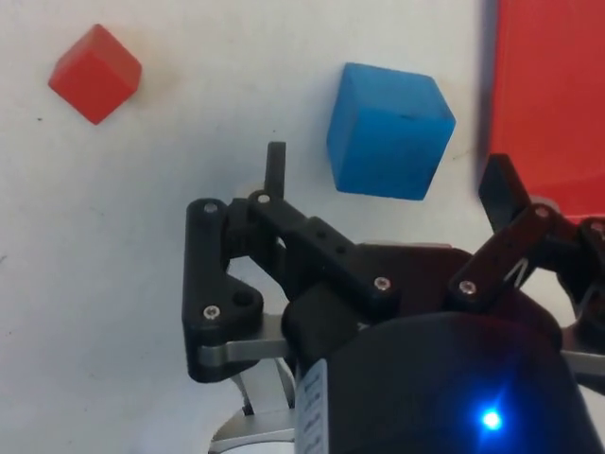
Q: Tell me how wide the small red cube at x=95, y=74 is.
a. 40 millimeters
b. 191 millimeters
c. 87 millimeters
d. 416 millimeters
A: a
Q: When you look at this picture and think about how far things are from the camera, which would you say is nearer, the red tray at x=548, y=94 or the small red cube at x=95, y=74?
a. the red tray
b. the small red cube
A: b
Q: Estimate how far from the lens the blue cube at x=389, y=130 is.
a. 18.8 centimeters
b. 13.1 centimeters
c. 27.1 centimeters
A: c
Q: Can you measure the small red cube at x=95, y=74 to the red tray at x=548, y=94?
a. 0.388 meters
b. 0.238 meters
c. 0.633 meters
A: b
